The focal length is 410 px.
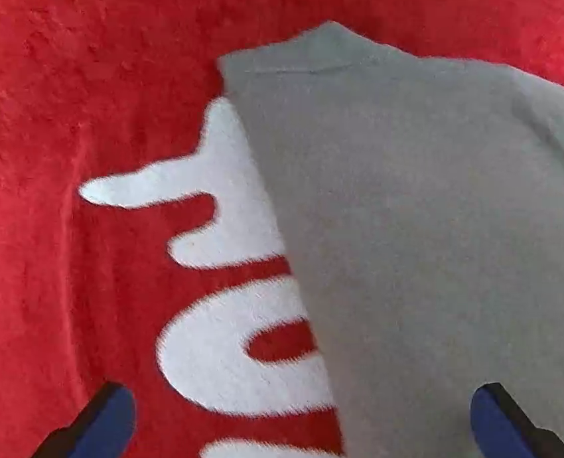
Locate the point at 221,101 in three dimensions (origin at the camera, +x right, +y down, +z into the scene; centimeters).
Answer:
(-3.7, -7.9, 24.5)

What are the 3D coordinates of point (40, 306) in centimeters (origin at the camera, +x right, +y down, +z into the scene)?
(-13.9, 4.2, 20.2)

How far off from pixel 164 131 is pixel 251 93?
58 millimetres

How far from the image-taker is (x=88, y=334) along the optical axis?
19.2cm

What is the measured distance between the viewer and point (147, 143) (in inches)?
9.32

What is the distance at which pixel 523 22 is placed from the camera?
0.809 ft

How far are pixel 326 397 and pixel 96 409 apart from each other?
112 mm

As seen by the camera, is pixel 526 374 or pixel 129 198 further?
pixel 129 198

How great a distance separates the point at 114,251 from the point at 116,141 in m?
0.071

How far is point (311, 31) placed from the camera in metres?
0.229

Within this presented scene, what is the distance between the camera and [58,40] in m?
0.183

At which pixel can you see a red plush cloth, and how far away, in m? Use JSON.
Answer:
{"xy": [32, 13], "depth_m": 0.166}

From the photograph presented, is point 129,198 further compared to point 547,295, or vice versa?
point 129,198

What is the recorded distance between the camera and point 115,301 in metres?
0.200

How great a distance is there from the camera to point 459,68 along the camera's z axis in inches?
8.94

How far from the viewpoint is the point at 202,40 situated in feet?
0.715

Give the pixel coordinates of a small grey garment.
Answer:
(465,280)

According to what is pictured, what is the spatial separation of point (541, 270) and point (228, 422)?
0.507 feet
